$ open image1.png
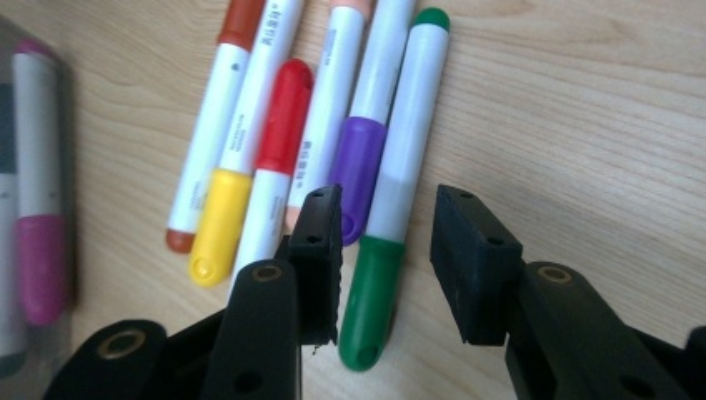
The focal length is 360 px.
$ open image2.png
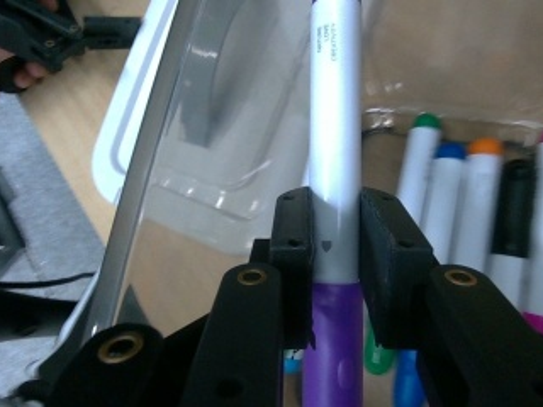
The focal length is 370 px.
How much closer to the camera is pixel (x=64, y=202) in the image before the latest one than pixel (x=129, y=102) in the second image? 11.4 centimetres.
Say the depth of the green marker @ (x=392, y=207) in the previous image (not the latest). 12.8 centimetres.
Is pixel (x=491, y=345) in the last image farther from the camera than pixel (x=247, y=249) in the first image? No.
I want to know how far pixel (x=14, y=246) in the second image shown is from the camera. 123.5 centimetres.
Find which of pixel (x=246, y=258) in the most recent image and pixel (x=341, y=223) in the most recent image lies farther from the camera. Pixel (x=246, y=258) in the most recent image.
